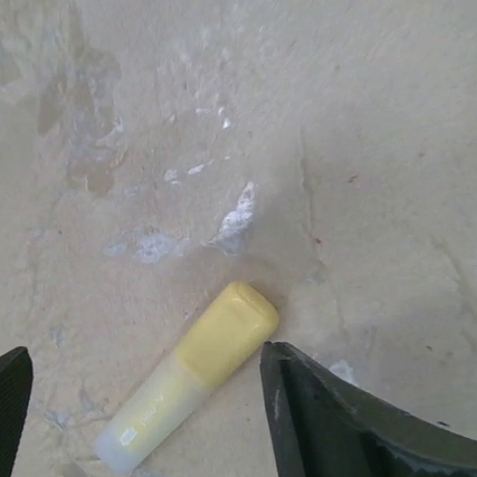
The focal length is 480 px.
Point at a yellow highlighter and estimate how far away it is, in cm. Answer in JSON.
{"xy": [236, 324], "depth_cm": 17.5}
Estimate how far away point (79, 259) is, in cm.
22.0
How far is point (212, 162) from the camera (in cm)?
18.1
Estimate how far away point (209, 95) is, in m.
0.17
